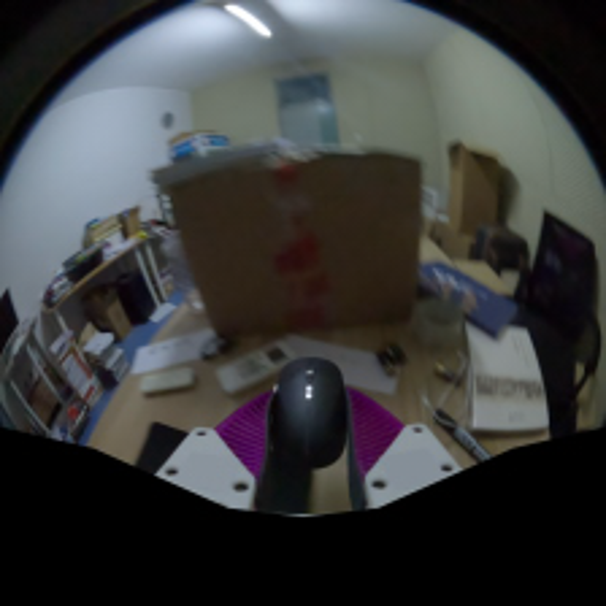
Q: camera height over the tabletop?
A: 29.1 centimeters
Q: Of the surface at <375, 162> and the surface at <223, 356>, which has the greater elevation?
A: the surface at <375, 162>
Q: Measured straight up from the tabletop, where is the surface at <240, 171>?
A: 30.3 centimeters
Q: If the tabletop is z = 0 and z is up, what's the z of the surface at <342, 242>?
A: 17.3 centimeters
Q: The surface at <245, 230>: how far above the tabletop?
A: 21.0 centimeters
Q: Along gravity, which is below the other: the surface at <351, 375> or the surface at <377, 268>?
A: the surface at <351, 375>
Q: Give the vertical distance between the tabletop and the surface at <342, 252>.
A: 15.8 centimeters
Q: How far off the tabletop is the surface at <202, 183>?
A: 29.9 centimeters
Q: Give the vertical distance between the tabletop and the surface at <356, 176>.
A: 27.4 centimeters
